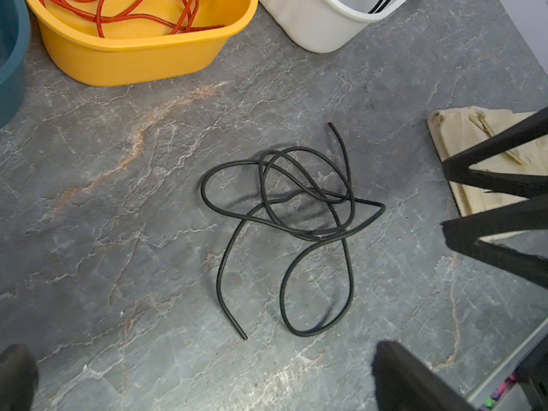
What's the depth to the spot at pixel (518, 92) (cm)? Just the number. 52.2
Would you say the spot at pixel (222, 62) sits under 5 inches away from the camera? No.
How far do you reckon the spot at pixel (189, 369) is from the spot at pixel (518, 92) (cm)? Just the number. 52.9
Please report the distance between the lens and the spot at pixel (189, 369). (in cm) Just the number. 22.5
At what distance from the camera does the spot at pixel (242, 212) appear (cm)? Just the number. 27.2
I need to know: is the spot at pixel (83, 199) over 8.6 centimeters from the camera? Yes.
